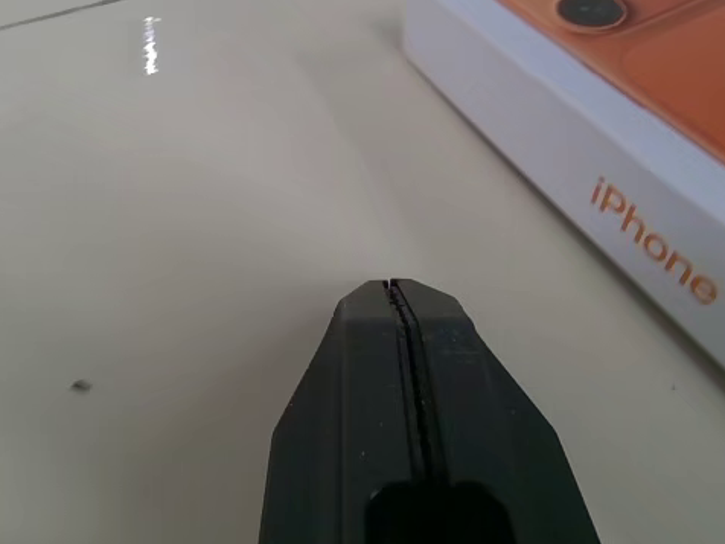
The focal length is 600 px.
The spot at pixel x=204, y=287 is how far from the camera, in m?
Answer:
0.105 meters
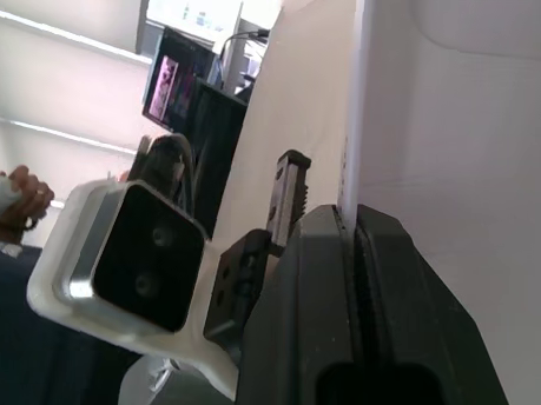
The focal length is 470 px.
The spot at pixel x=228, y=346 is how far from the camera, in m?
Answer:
0.168 meters
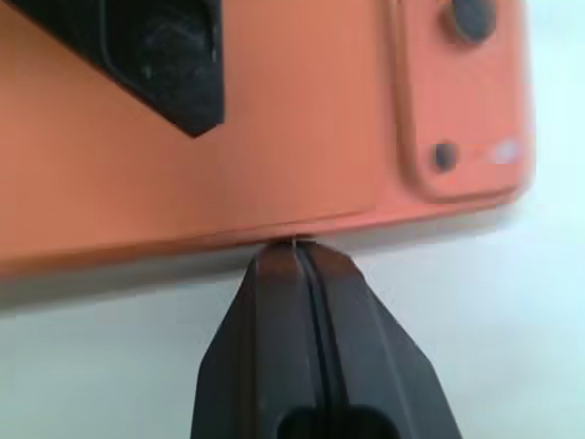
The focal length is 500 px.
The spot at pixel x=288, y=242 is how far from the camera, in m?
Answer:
0.089 meters
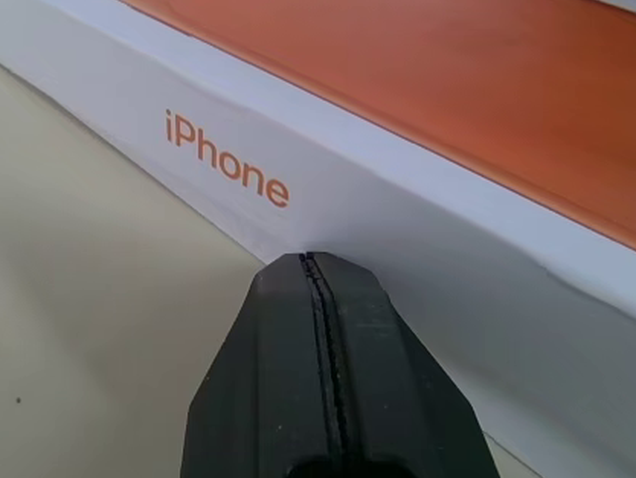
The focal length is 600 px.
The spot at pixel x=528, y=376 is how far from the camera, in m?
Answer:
0.089 meters
